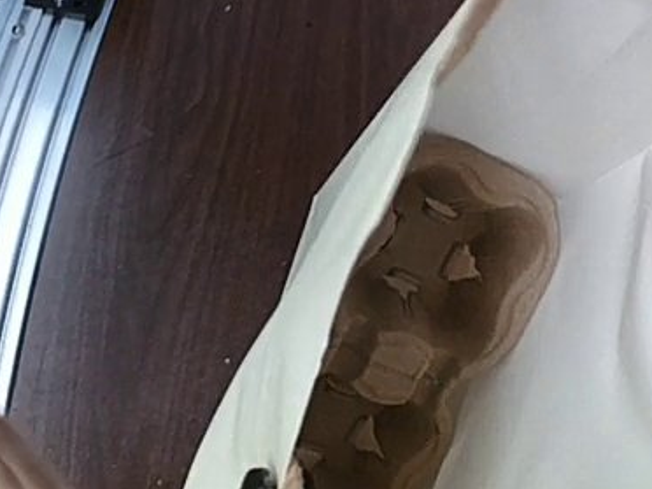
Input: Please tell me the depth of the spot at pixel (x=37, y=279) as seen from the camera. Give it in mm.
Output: It's roughly 409 mm from the lens.
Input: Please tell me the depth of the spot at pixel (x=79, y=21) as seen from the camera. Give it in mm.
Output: It's roughly 458 mm from the lens.
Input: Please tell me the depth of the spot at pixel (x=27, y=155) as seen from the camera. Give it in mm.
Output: It's roughly 422 mm from the lens.
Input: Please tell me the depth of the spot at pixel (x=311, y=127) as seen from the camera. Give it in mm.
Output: It's roughly 505 mm from the lens.
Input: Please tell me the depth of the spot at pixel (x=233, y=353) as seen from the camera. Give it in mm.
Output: It's roughly 443 mm from the lens.
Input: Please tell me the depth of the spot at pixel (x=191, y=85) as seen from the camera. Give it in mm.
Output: It's roughly 480 mm from the lens.
